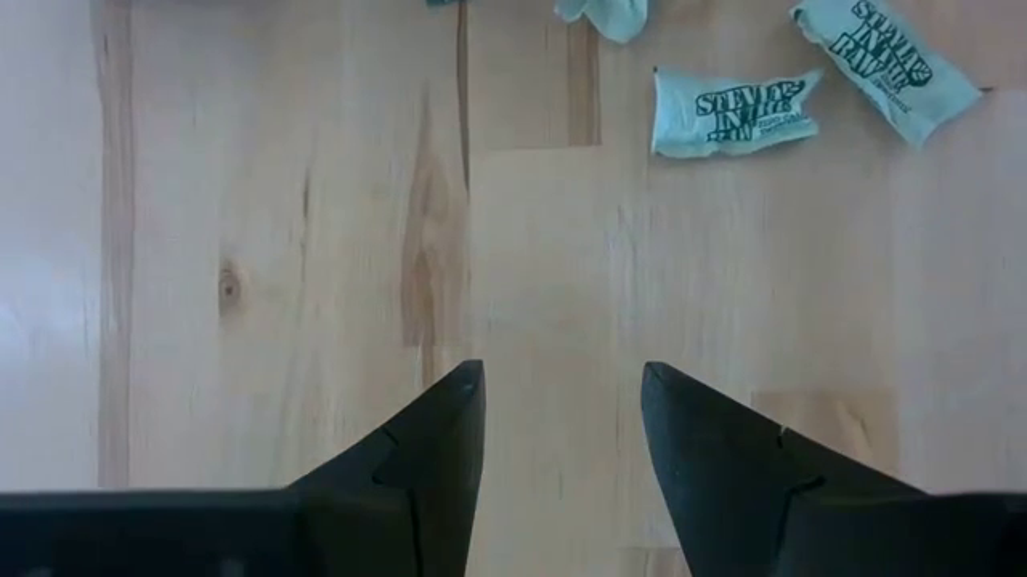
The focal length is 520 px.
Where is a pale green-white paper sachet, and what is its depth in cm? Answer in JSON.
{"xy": [722, 114], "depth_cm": 15.4}
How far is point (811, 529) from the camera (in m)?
0.055
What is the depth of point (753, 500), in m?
0.065
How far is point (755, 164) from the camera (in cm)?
16.3
